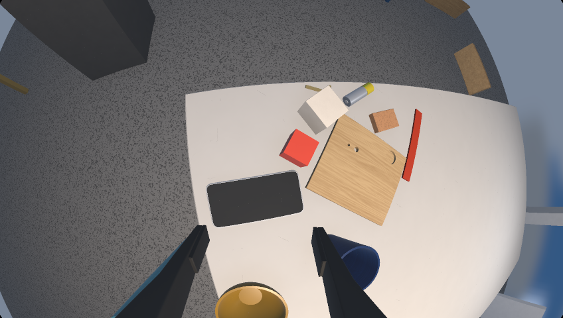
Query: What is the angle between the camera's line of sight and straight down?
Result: about 12°
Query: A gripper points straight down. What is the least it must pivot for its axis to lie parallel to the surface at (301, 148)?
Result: about 90°
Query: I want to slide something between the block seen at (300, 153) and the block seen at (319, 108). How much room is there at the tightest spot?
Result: about 0.8 inches
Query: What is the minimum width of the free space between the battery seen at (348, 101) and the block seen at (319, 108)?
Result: about 1.3 inches
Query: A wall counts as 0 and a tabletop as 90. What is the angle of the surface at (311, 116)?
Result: about 0°
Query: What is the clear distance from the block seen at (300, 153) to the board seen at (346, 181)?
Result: about 0.8 inches
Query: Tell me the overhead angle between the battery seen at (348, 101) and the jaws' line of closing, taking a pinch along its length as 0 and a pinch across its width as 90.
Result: about 34°
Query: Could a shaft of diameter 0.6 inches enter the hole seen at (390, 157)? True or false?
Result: true
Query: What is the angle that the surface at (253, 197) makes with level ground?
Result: about 0°
